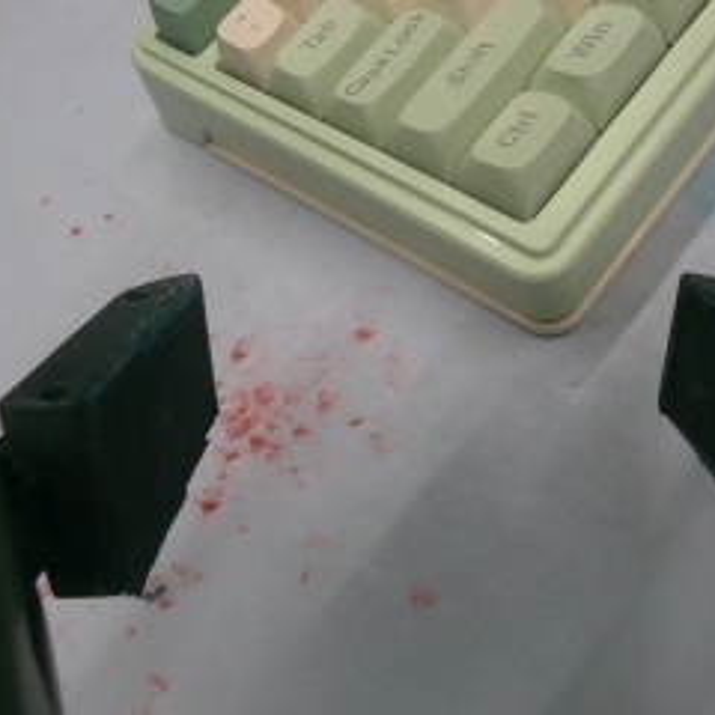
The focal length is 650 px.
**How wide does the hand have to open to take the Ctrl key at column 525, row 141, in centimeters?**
2.2 centimeters

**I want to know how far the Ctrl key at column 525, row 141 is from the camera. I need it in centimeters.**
11.6 centimeters

